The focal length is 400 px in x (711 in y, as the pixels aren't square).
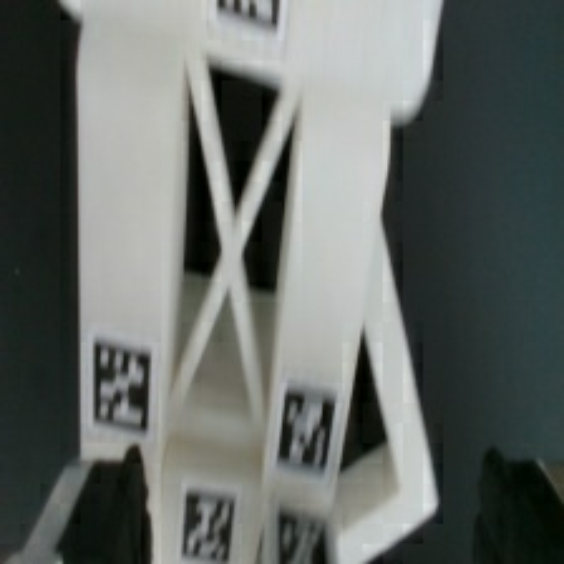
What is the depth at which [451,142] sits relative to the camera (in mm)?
235

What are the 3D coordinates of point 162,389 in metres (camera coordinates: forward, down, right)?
(0.151, 0.024, -0.047)

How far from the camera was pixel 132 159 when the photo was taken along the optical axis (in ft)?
0.42

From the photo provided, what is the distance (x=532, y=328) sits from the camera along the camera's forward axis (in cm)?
26.8

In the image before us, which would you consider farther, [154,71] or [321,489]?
[321,489]

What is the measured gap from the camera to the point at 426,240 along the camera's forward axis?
24.9 centimetres

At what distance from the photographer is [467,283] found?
0.26 m

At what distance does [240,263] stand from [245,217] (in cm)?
1.1

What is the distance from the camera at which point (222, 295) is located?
5.90 inches

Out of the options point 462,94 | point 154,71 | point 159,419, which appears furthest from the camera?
point 462,94

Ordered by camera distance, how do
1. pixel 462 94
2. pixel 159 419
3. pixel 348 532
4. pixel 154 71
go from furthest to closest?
1. pixel 348 532
2. pixel 462 94
3. pixel 159 419
4. pixel 154 71

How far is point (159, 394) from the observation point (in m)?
0.15

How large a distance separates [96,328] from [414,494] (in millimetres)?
201

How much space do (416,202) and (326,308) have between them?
122 millimetres

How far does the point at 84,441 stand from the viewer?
0.15 m

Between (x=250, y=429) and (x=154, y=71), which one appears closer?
(x=154, y=71)

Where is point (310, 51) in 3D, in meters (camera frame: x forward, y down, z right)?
(0.127, -0.041, 0.008)

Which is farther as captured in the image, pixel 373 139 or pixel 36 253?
pixel 36 253

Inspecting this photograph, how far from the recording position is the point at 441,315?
0.26 meters

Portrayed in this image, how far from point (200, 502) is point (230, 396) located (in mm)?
26

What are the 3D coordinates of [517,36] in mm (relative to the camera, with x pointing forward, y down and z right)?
(224, -76, 130)

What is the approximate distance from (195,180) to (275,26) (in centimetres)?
11.9

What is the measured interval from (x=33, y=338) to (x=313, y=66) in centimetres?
21.5
